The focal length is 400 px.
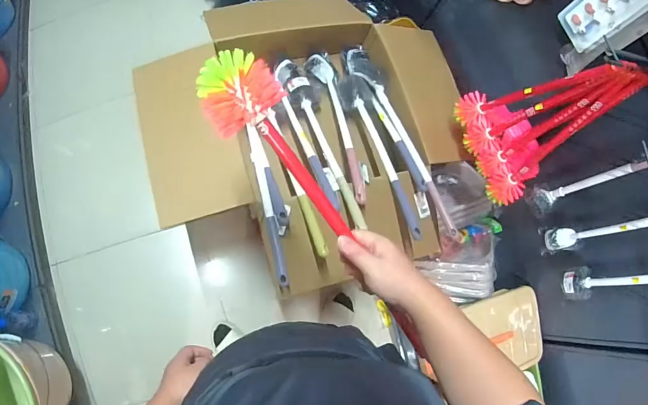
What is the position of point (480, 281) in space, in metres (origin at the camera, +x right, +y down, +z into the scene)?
(0.461, 0.219, 1.077)

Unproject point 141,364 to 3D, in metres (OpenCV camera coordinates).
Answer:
(-0.646, 0.565, 1.209)

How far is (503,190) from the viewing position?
86.9cm

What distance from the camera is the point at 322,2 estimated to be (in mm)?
1041

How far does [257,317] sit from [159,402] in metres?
0.897

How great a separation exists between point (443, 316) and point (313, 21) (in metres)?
0.889

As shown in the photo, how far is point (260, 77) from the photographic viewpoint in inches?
16.61

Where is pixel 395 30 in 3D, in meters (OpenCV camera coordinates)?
(0.207, -0.486, 1.029)

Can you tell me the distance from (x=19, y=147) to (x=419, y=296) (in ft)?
4.813

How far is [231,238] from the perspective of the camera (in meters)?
1.421

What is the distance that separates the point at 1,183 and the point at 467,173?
1.585 m

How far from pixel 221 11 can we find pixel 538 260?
3.847ft

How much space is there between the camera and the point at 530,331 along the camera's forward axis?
1.071 m

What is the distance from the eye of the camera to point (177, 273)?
4.314 feet

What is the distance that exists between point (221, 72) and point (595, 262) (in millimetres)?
984

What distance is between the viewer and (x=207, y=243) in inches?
54.55

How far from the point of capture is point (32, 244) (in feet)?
3.571

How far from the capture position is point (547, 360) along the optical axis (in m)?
1.105
